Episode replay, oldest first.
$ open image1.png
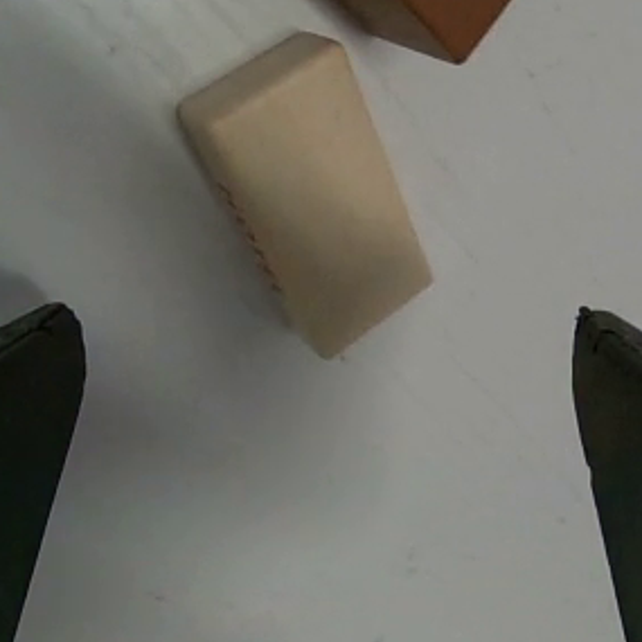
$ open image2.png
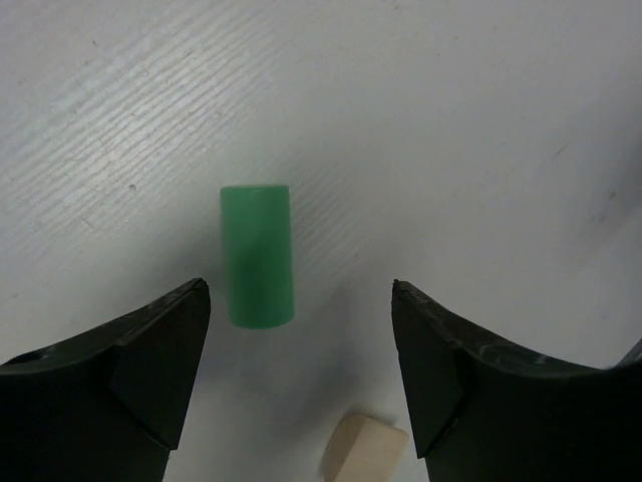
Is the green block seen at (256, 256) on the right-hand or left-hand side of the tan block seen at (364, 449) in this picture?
left
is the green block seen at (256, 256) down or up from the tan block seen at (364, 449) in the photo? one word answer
up
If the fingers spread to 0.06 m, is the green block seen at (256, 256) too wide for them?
no
